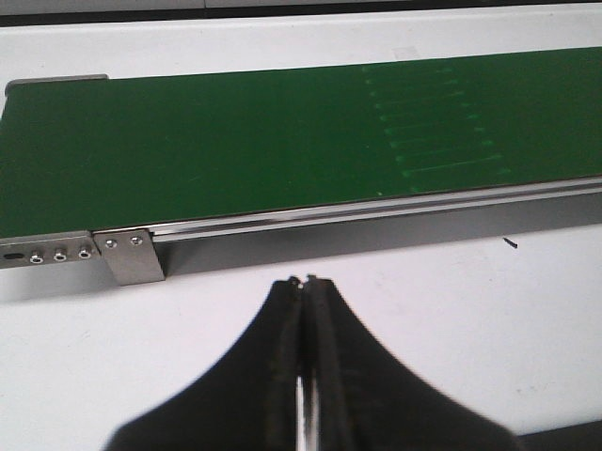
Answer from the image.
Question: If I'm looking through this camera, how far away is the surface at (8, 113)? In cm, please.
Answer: About 35.6 cm.

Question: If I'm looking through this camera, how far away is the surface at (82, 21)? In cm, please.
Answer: About 54.9 cm.

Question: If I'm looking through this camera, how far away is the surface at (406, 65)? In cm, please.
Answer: About 42.0 cm.

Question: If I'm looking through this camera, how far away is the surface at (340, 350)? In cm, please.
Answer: About 7.8 cm.

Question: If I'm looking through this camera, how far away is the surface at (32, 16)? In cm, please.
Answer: About 53.9 cm.

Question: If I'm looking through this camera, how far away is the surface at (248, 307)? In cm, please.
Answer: About 35.1 cm.

